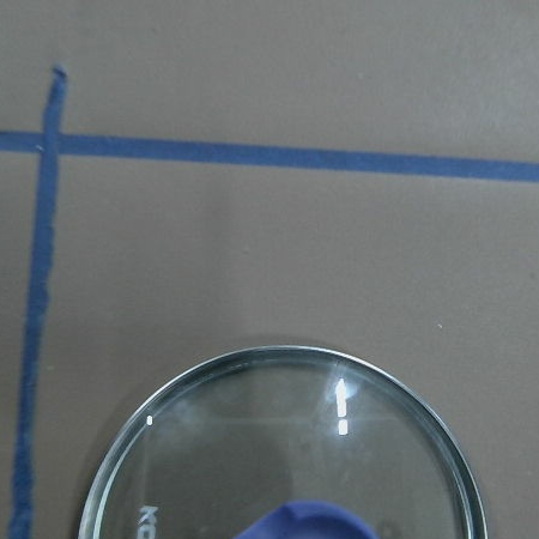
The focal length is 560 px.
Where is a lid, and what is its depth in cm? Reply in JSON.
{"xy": [260, 430], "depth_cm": 24.3}
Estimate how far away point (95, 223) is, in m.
0.254
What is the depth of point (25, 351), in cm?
24.5
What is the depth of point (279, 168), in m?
0.263
